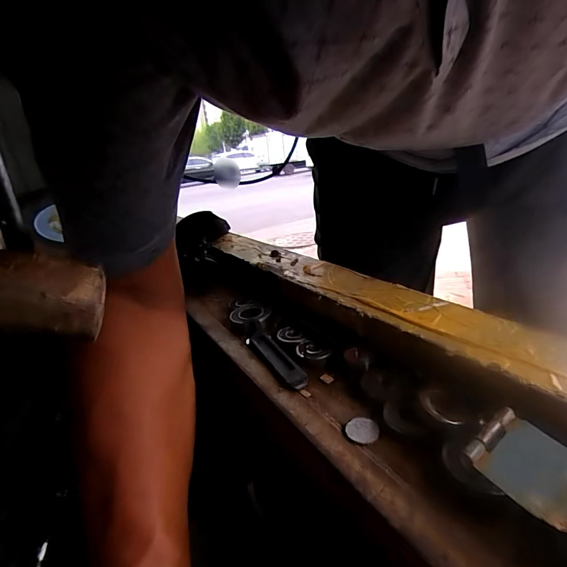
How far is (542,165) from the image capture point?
0.409 metres

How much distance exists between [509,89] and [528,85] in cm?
1.3

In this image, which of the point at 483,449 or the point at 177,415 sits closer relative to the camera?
the point at 483,449

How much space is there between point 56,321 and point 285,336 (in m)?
0.189

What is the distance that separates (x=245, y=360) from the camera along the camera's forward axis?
0.961 ft

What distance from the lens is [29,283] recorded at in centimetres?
14.6

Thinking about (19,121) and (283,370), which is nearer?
(283,370)

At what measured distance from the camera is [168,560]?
0.205 m

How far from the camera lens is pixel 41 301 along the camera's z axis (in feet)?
0.481

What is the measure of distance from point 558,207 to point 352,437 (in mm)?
364

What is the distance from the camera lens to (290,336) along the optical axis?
12.24 inches

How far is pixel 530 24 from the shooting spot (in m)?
0.213

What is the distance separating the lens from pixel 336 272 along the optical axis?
34.3cm

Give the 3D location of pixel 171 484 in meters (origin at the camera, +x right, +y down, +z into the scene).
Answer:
(-0.071, 0.127, 0.236)

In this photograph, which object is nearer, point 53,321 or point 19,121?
point 53,321

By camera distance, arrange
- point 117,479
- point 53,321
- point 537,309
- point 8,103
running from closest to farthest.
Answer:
point 53,321 → point 117,479 → point 537,309 → point 8,103

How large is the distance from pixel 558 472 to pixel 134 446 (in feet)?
0.716

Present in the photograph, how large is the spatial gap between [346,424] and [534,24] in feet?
0.833

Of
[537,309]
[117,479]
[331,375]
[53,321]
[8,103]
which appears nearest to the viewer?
[53,321]

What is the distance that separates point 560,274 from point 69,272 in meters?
0.457

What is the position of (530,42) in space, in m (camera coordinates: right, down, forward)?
(0.150, -0.147, 0.227)

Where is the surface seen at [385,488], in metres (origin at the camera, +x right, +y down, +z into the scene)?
(0.048, 0.097, 0.175)

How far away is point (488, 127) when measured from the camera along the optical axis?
316 millimetres
